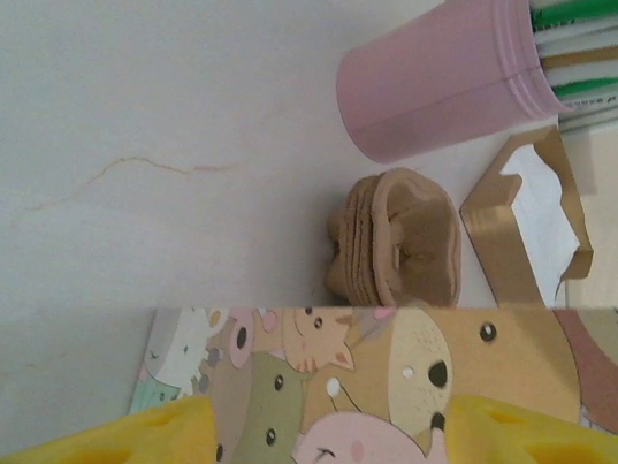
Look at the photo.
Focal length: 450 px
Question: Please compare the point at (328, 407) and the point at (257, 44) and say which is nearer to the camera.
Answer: The point at (328, 407)

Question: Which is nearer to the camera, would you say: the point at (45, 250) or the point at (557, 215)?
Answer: The point at (45, 250)

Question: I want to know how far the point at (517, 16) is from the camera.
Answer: 26.9 cm

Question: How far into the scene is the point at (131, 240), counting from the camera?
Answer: 24.7 cm

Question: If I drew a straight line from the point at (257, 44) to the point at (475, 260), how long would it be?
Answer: 33.7 cm

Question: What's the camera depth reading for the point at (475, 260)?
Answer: 51.1 cm

